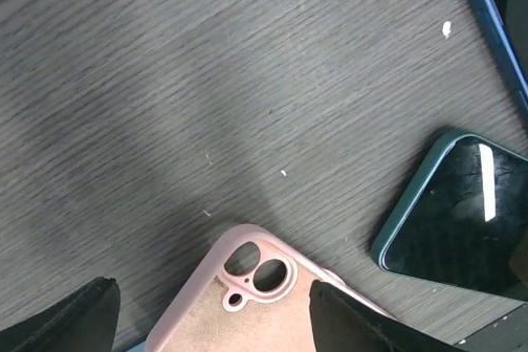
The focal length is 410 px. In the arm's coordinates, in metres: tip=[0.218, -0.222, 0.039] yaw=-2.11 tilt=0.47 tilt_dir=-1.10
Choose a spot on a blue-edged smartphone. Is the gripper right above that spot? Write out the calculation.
Blue-edged smartphone: pixel (515, 12)
Going straight down, the gripper lands at: (197, 250)
Gap right in the picture ≈ 0.124 m
Gap up in the picture ≈ 0.089 m
Picture right, in the arm's axes = (cos(yaw), sin(yaw)) = (cos(-2.11), sin(-2.11)) = (-0.513, -0.858)
Picture up, in the arm's axes = (-sin(yaw), cos(yaw)) = (0.858, -0.513)
Move = gap right × picture right + gap up × picture up = 0.124 × (-0.513, -0.858) + 0.089 × (0.858, -0.513) = (0.013, -0.152) m
Goal = tip + move = (0.218, -0.222) + (0.013, -0.152) = (0.231, -0.374) m
Distance to move = √(0.013² + (-0.152)²) = 0.153 m
Lined up (within 0.02 m)? 0.153 ≥ 0.02, so no
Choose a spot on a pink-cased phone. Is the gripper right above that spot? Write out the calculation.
Pink-cased phone: pixel (234, 342)
Going straight down, the gripper lands at: (197, 250)
Gap right in the picture ≈ 0.017 m
Gap up in the picture ≈ -0.049 m
Picture right, in the arm's axes = (cos(yaw), sin(yaw)) = (cos(-2.11), sin(-2.11)) = (-0.513, -0.858)
Picture up, in the arm's axes = (-sin(yaw), cos(yaw)) = (0.858, -0.513)
Move = gap right × picture right + gap up × picture up = 0.017 × (-0.513, -0.858) + (-0.049) × (0.858, -0.513) = (-0.051, 0.011) m
Goal = tip + move = (0.218, -0.222) + (-0.051, 0.011) = (0.167, -0.211) m
Distance to move = √((-0.051)² + 0.011²) = 0.052 m
Lined up (within 0.02 m)? 0.052 ≥ 0.02, so no
